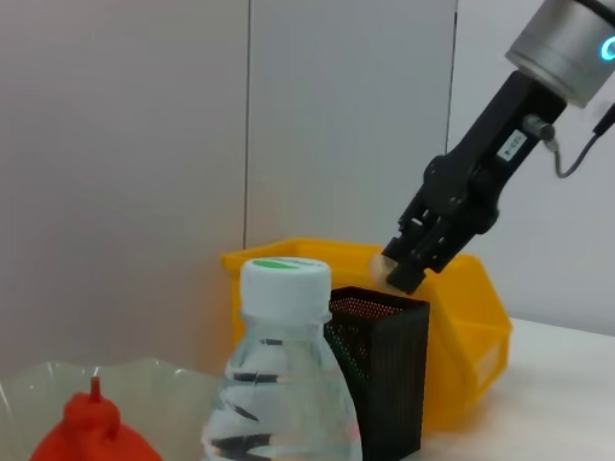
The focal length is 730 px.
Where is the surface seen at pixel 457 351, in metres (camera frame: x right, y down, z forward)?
(0.110, 0.089, 0.542)

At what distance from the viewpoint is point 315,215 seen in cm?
77.0

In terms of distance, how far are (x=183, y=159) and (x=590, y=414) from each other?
0.400m

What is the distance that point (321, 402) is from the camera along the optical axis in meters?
0.251

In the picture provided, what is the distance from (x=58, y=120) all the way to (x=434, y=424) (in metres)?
0.354

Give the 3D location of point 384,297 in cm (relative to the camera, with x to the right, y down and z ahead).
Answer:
(5.7, 5.0, 54.3)

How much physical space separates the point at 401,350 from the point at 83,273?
0.238 metres

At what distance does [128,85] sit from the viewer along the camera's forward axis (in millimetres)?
554

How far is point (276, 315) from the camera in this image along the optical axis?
0.800 ft

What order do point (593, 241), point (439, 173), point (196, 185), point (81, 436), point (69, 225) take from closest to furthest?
point (81, 436), point (439, 173), point (69, 225), point (196, 185), point (593, 241)

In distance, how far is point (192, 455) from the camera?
0.485 metres

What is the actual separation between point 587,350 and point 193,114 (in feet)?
1.646

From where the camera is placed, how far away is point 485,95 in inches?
37.74

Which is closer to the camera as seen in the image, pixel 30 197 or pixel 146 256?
pixel 30 197

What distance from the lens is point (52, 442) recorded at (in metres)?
0.401

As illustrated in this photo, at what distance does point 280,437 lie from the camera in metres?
0.243

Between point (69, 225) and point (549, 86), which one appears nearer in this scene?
point (549, 86)

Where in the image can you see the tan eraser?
(381, 270)
